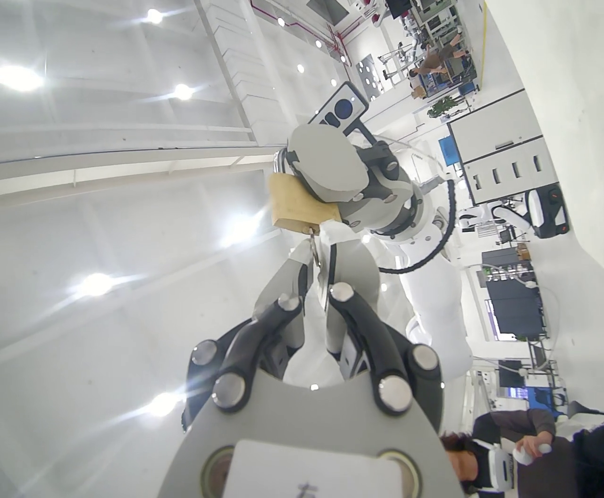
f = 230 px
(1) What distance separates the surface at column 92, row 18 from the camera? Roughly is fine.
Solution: 216 centimetres.
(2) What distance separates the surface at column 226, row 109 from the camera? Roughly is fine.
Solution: 344 centimetres.
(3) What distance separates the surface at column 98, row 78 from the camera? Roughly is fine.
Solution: 222 centimetres.
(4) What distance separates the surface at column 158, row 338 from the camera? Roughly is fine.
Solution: 228 centimetres.
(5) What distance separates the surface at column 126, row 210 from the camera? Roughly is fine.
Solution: 224 centimetres.
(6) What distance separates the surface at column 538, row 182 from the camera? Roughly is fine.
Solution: 136 centimetres.
